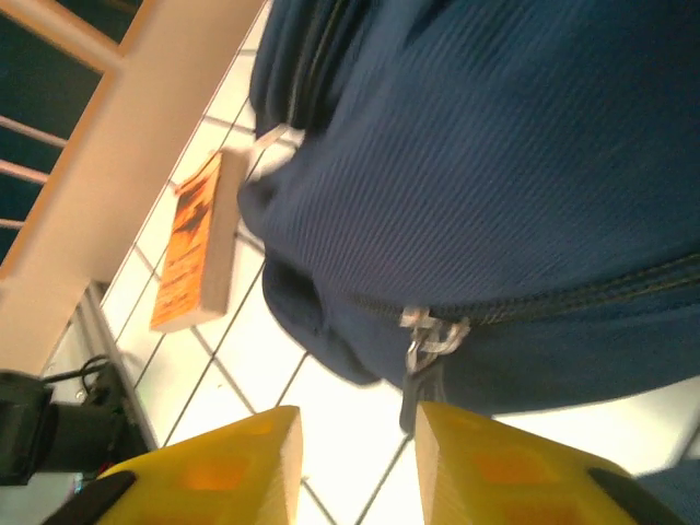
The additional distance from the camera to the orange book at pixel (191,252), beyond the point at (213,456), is 34.9 centimeters.
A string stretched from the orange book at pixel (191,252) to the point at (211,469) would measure 37.6 centimeters.
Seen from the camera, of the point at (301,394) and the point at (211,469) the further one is the point at (301,394).
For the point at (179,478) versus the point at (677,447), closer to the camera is the point at (179,478).
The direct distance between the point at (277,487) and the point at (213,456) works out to 1.1 centimeters.
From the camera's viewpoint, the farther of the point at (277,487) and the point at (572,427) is the point at (572,427).
